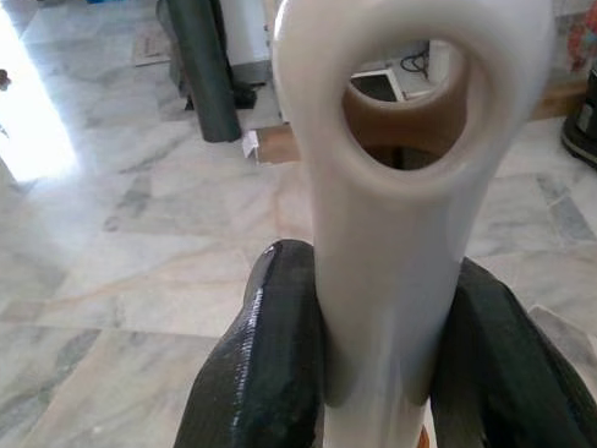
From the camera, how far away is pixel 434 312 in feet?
0.229

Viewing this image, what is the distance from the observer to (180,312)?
1.108m

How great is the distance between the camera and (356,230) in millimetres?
60

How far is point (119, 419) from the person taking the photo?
36.63 inches

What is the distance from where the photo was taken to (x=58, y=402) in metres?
0.974

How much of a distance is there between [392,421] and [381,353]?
0.071ft

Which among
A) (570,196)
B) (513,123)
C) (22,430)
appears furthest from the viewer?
(570,196)

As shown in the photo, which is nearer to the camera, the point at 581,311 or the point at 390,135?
the point at 390,135

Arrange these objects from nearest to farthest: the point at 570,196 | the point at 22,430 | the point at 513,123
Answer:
1. the point at 513,123
2. the point at 22,430
3. the point at 570,196

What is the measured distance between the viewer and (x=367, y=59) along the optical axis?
61 millimetres

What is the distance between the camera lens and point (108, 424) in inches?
36.50

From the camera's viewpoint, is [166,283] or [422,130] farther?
[166,283]

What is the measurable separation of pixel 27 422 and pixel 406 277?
1.084 m

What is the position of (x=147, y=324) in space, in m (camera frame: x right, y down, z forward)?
(-0.322, 0.217, 1.092)

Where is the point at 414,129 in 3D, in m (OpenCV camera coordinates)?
(0.015, -0.012, 0.064)

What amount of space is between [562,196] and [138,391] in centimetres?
110.6

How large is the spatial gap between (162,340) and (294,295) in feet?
3.434

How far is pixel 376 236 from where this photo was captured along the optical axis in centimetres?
6.0

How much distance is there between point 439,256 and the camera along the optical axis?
63 millimetres

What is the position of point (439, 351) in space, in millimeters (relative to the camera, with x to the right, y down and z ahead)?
(23, 21, 79)

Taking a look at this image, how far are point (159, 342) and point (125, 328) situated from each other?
0.304ft

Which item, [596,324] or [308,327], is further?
[596,324]

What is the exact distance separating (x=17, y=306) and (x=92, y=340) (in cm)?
23.8
